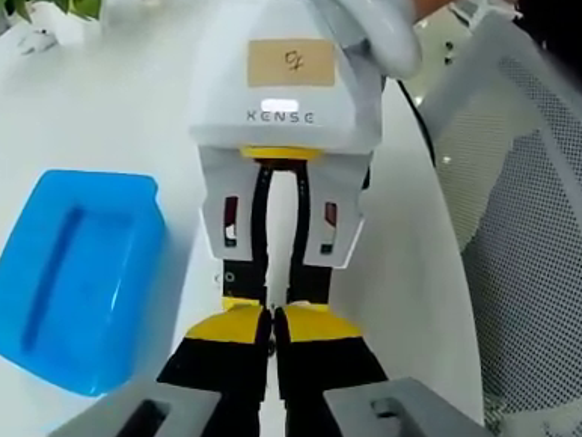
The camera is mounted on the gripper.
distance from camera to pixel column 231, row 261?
16.6 centimeters
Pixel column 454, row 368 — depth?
19.8 centimeters
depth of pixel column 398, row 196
28.7 centimeters
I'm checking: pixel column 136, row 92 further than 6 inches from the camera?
yes
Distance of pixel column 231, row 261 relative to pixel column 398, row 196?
18.4 centimeters
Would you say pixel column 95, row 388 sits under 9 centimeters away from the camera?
no
